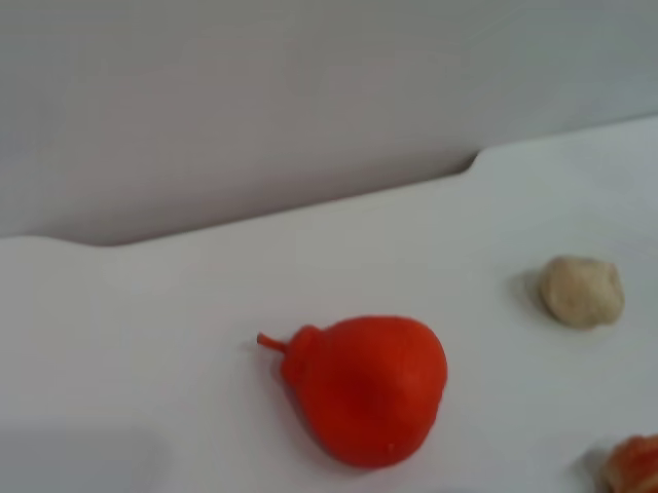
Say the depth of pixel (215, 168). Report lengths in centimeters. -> About 41cm.
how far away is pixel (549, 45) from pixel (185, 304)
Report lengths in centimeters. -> It comes to 35cm.
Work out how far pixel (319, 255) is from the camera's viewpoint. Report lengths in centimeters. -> The depth is 43cm.
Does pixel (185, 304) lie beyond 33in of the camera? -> No.
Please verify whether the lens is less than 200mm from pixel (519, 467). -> No.
